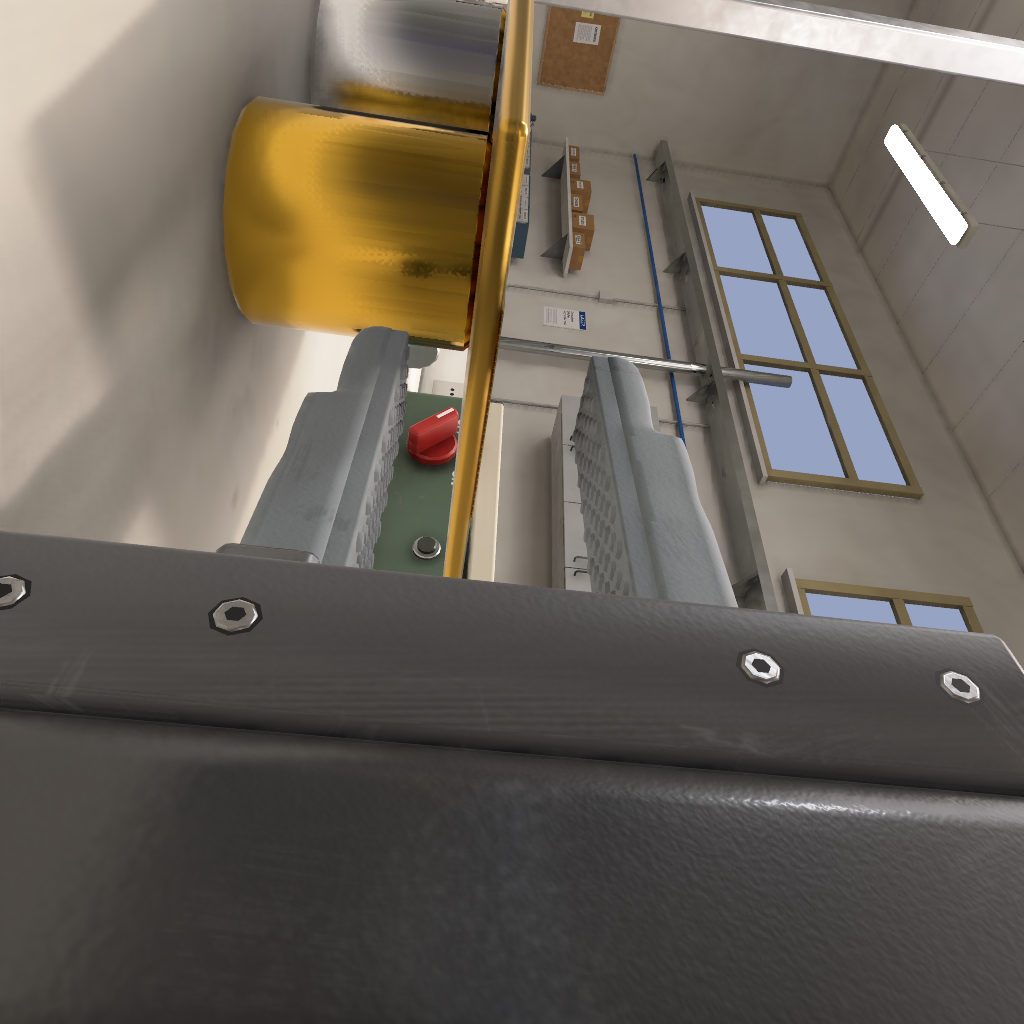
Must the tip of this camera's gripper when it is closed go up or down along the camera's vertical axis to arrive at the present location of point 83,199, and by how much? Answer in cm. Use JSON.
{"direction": "up", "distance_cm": 2.0}

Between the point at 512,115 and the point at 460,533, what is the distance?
9.7cm

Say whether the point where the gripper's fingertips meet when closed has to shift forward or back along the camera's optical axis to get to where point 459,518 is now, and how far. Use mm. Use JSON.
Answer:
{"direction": "forward", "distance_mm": 19}

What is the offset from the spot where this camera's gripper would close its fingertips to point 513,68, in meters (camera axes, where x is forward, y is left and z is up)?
(-0.035, -0.004, 0.047)

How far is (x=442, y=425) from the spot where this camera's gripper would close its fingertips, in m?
0.314

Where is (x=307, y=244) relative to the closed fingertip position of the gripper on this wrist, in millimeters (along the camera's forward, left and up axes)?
(17, 44, 36)

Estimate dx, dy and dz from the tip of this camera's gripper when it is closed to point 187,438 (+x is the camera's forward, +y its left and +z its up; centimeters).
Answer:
(0.8, 6.9, -1.1)

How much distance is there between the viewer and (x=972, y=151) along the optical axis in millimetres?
5178

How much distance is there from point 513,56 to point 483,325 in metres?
0.045

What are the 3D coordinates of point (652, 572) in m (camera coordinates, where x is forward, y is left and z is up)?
(0.105, -0.019, -0.008)

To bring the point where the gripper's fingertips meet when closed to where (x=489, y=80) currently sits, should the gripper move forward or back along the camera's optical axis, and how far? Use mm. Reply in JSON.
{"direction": "forward", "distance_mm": 83}

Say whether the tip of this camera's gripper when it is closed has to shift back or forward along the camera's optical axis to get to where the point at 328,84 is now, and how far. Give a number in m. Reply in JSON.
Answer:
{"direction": "forward", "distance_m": 0.083}

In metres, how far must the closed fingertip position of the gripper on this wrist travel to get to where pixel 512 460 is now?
4.171

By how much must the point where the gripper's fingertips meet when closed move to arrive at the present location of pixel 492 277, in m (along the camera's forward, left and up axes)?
(-0.030, 0.000, 0.014)

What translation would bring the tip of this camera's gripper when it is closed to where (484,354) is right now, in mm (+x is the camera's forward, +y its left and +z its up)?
(-17, 2, 3)

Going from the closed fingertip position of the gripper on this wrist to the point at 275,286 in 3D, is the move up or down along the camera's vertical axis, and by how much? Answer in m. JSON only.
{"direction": "up", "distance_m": 0.028}

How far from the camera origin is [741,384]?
495.1 centimetres

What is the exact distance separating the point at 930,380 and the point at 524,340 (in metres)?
2.910

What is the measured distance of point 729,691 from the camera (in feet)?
0.236

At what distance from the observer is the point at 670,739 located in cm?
6.6
